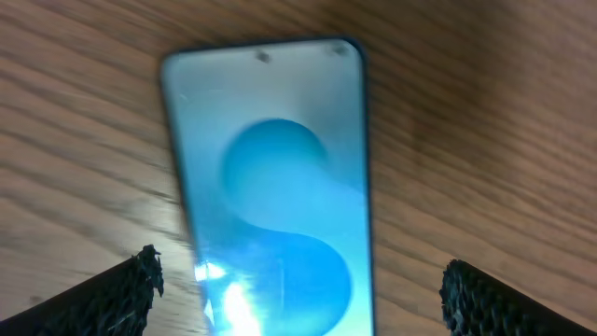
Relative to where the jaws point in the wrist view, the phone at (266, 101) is 4 cm up.
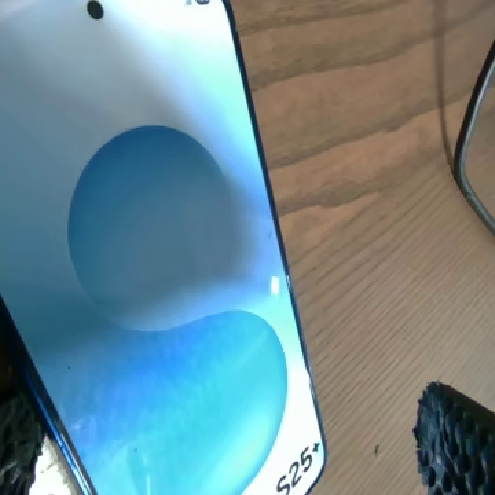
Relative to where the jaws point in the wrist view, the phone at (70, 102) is 6 cm up.
